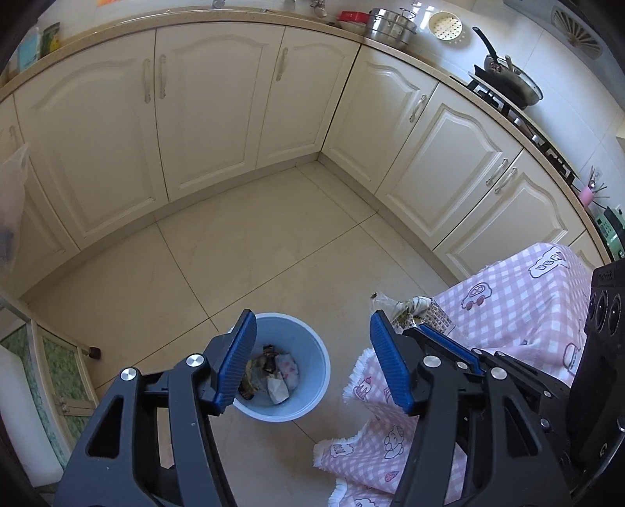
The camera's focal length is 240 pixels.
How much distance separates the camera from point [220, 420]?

54.7 centimetres

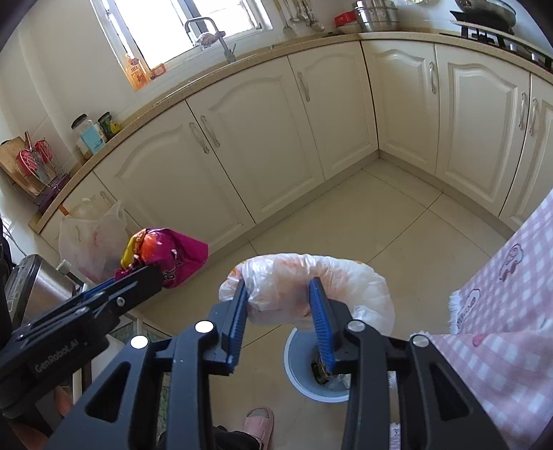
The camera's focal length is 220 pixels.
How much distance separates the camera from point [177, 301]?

101.4 centimetres

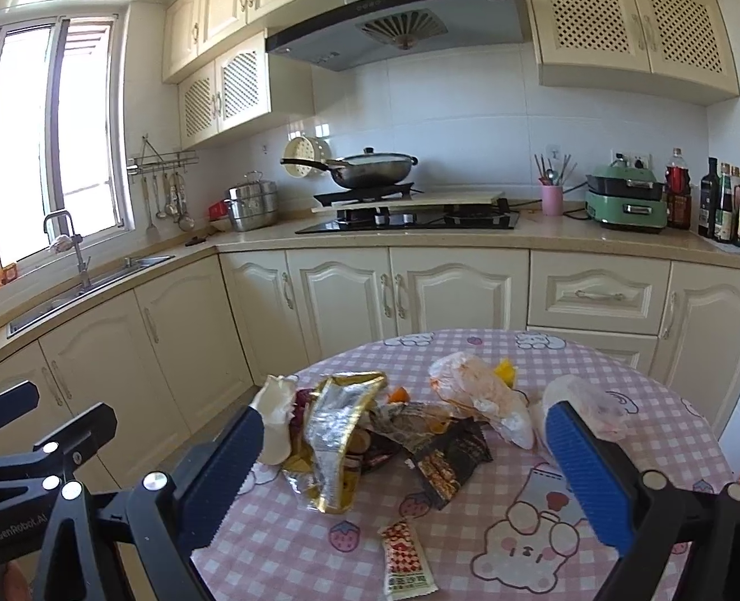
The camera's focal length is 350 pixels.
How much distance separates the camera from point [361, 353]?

52.0 centimetres

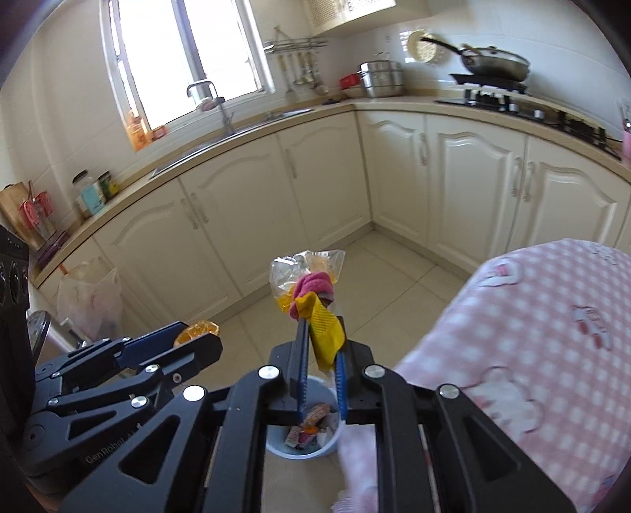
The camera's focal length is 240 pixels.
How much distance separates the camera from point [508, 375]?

12.5 centimetres

